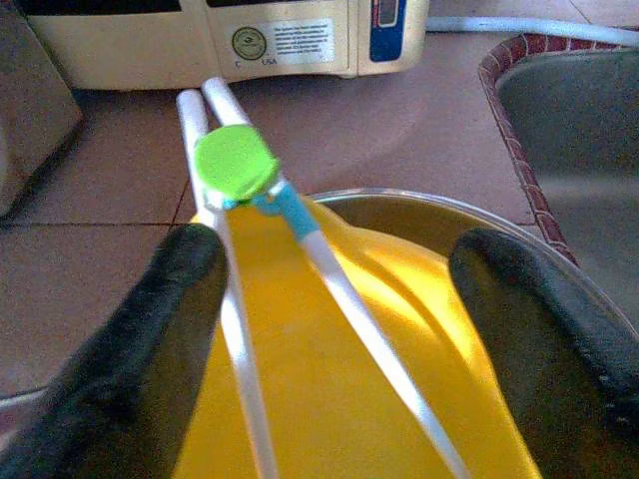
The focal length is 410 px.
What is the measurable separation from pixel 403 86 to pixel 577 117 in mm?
171

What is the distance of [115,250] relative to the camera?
0.642ft

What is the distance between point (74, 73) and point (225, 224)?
7.57 inches

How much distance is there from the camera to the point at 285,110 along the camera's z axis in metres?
0.257

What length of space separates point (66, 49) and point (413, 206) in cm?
21.3

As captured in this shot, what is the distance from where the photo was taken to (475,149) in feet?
0.754

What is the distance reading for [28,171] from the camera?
205 mm

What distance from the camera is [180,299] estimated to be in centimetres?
7.1

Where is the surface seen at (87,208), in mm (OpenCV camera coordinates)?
(-127, -15, 214)

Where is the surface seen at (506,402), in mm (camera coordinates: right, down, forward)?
(37, 33, 79)

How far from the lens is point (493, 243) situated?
0.087 meters

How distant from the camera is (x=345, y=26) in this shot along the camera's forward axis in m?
0.219

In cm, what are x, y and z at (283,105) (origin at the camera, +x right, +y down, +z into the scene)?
(-2.6, -8.6, 25.9)

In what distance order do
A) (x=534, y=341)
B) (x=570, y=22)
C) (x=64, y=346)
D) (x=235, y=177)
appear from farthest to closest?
(x=570, y=22)
(x=64, y=346)
(x=235, y=177)
(x=534, y=341)

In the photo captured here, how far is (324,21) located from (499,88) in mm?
152

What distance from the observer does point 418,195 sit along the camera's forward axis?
20.1 centimetres

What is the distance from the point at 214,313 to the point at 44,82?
0.201m

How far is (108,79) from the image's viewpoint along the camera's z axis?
0.239 metres

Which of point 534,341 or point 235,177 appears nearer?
point 534,341

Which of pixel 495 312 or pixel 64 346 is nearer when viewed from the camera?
pixel 495 312

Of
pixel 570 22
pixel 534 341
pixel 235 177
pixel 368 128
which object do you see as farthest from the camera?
pixel 570 22

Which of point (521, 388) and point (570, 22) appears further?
point (570, 22)
